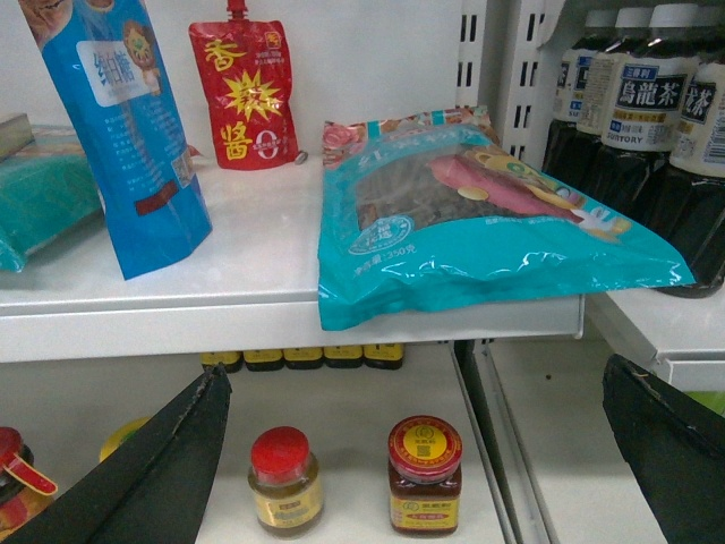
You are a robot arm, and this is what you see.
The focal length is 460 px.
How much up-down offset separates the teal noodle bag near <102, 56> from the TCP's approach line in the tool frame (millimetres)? up: 51 mm
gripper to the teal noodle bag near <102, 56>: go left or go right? left
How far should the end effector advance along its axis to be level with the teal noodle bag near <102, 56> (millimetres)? approx. 214 mm
